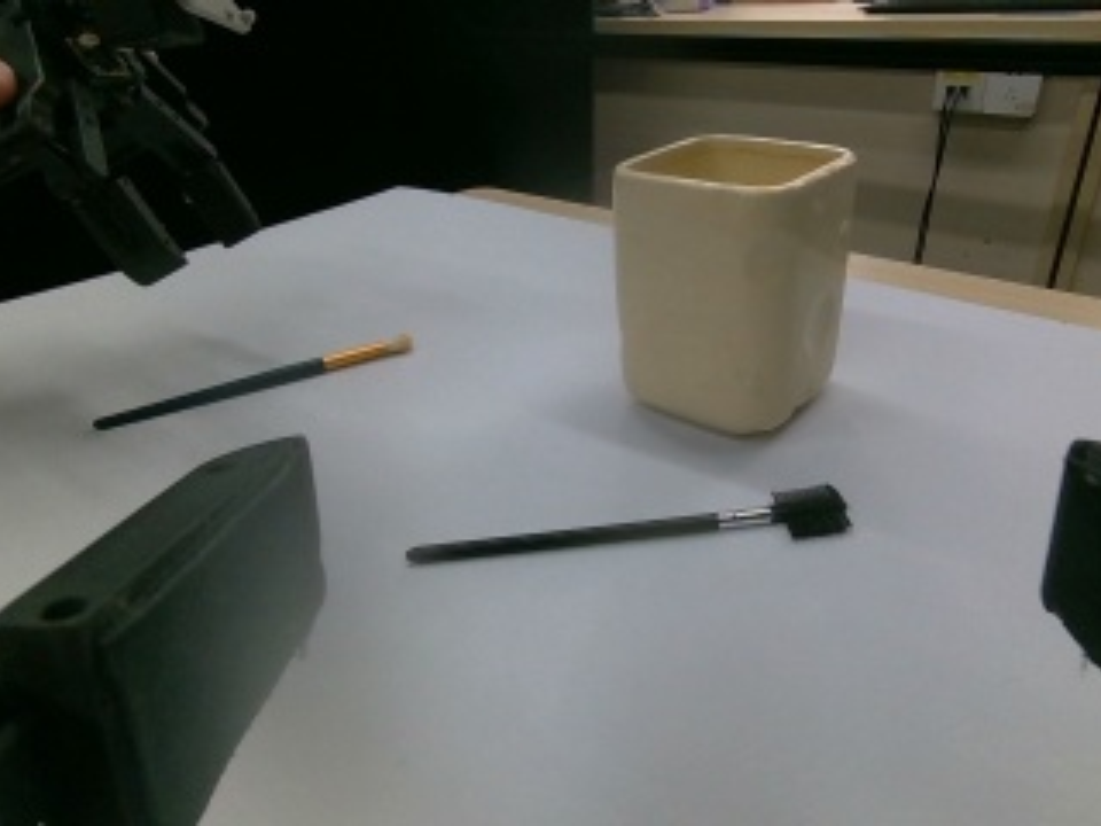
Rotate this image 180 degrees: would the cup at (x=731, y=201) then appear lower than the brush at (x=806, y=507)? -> Yes
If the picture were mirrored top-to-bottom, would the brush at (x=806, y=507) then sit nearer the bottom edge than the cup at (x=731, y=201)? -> No
